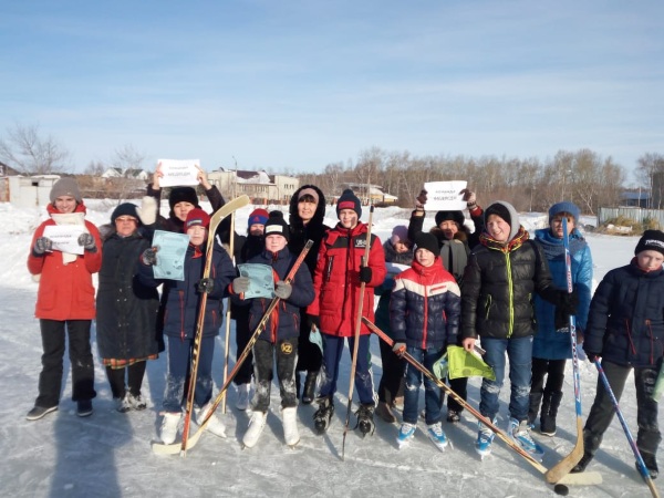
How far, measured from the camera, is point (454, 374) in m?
3.85

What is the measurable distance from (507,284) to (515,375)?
2.58 feet

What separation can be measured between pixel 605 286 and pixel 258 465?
295 cm

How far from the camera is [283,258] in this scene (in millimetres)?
4121

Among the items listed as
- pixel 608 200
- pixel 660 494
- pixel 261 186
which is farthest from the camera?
pixel 608 200

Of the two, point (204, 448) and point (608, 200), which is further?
point (608, 200)

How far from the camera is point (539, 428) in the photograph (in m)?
4.42

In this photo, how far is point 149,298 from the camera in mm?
4371

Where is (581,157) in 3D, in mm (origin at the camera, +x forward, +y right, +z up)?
(68688, 35211, 12882)

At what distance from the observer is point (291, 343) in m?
4.06

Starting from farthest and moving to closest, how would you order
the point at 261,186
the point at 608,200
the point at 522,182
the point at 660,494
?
the point at 522,182 → the point at 608,200 → the point at 261,186 → the point at 660,494

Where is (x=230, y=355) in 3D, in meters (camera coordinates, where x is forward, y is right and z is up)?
(6.38, -1.33, -1.40)

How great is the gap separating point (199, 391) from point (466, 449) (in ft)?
7.64

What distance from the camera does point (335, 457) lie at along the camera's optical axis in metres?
3.89

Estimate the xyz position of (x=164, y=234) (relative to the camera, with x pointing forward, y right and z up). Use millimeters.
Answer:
(3809, -1312, 117)

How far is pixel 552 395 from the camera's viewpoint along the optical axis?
4.33 metres

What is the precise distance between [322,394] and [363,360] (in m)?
0.50

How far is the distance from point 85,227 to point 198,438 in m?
2.04

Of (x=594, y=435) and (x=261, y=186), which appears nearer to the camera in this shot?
(x=594, y=435)

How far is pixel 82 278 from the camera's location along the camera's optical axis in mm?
4301

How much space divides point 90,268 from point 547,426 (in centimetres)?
429

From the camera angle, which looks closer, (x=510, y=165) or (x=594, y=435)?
(x=594, y=435)

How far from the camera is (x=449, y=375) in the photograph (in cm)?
387
